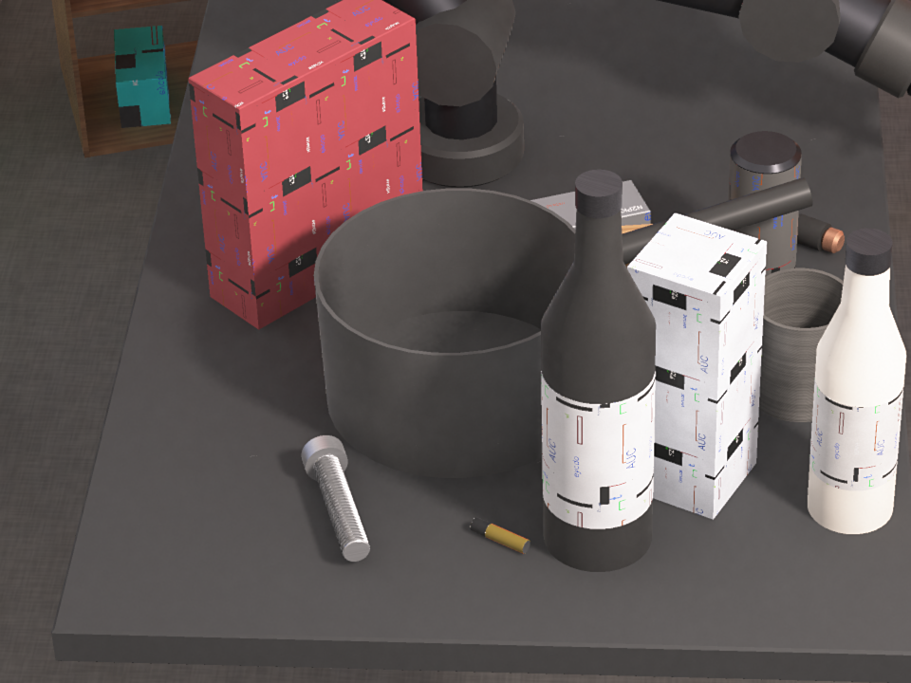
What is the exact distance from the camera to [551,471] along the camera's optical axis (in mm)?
1993

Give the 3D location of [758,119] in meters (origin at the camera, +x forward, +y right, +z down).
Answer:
(2.455, 0.253, -0.185)

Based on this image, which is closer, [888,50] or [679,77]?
[888,50]

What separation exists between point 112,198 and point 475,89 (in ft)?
4.782

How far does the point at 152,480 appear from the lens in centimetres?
211.6

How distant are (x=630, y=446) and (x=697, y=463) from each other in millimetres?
94

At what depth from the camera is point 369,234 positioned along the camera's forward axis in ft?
7.167

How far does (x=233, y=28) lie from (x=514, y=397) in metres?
0.650

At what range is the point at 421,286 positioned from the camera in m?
2.236

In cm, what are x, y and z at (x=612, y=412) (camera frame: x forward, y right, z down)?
(193.9, 10.3, 4.7)

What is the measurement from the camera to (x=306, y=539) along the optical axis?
206.2cm

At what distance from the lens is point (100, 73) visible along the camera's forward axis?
393.6cm

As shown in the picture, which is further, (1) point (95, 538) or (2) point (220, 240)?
(2) point (220, 240)

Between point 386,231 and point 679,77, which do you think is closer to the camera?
point 386,231

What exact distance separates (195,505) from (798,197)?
487 mm

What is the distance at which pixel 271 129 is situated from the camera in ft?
7.079

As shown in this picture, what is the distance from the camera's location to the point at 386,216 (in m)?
2.186
